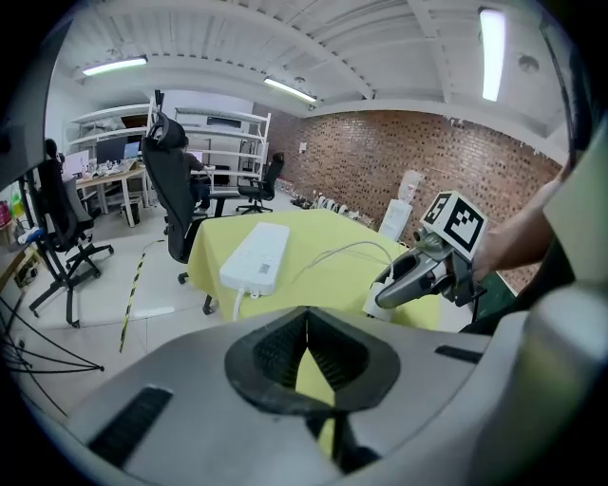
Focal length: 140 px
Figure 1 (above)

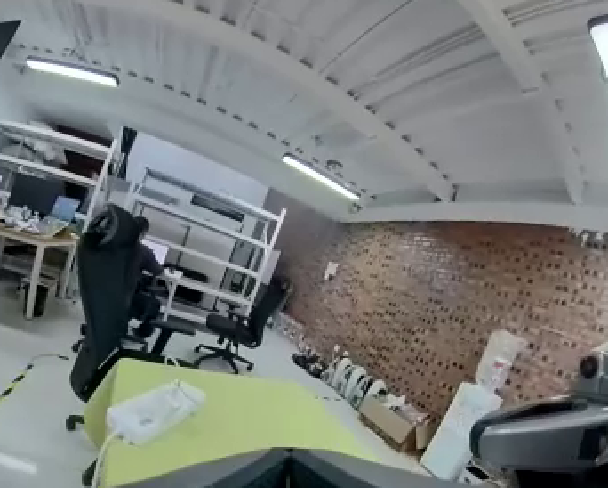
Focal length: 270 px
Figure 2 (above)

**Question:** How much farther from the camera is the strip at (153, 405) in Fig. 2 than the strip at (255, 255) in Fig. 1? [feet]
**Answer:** 0.5 ft

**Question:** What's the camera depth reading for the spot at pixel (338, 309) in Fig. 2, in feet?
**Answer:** 13.3 ft

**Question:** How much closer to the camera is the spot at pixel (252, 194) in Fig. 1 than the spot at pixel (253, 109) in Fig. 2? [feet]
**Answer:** 3.9 ft

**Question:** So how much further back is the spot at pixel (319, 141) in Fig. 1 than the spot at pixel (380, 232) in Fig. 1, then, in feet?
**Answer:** 3.5 ft

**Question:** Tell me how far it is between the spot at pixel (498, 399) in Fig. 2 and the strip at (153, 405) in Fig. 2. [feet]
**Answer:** 8.0 ft

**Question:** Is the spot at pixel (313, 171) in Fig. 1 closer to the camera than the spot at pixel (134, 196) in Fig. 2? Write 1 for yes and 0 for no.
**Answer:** 0

